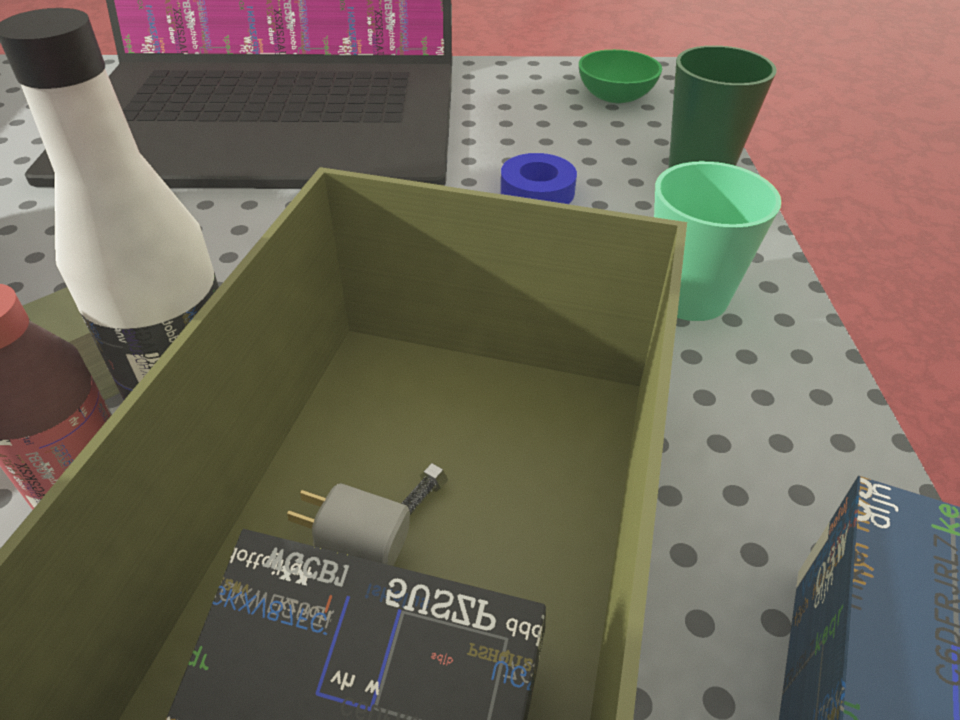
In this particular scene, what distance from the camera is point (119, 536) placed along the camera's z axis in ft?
0.922

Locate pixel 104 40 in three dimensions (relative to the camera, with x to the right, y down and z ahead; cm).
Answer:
(-124.6, -106.0, 240.3)

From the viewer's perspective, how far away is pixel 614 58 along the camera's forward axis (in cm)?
75.5

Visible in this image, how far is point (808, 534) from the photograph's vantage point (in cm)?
37.4

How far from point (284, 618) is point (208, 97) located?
1.959 ft

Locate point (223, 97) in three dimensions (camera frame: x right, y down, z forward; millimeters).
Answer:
(-249, -255, 704)

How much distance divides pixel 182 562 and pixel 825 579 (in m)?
0.281

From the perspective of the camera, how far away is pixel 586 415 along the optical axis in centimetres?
42.8

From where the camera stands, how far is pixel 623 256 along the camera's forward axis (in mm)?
384

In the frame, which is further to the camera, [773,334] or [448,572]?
[773,334]

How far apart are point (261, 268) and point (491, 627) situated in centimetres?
20.1

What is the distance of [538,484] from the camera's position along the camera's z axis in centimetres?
39.2

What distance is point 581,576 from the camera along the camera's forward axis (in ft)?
1.158

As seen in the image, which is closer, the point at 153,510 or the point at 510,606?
the point at 510,606

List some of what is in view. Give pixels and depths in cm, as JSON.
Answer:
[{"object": "charger", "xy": [356, 523], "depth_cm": 32.9}]

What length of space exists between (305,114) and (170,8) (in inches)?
8.23

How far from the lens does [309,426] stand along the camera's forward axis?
0.420 m
